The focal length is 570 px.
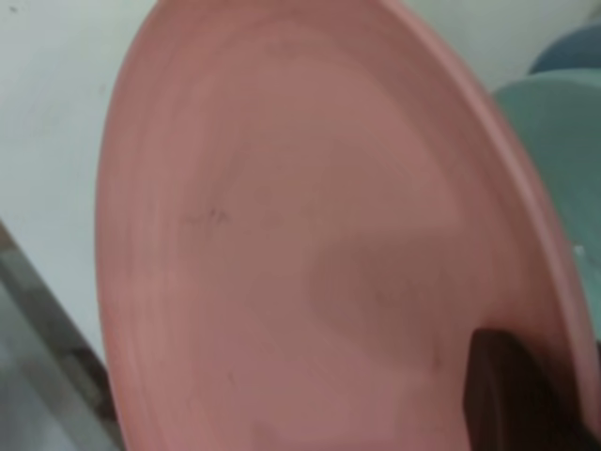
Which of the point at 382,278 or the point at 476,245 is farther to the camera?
the point at 382,278

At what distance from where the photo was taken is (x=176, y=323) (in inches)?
11.03

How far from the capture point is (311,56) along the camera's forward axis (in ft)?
0.59

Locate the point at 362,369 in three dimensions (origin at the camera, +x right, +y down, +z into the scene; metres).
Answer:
(0.023, 0.048, 0.195)

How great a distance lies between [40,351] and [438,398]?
2.053 ft

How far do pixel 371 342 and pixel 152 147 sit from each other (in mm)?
138

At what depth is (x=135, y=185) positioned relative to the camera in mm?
275

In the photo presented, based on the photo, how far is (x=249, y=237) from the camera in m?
0.23

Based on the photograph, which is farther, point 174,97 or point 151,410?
point 151,410

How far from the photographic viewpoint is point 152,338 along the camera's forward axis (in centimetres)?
28.7

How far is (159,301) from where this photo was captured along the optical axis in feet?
0.94

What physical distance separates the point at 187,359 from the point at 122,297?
48mm

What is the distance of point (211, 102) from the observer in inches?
8.98

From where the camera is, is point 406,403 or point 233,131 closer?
point 406,403

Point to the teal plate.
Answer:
(554,141)

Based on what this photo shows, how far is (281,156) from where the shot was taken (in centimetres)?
20.8

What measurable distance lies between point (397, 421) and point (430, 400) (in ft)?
0.06

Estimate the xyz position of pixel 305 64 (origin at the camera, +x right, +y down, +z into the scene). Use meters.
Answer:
(0.003, -0.053, 0.183)
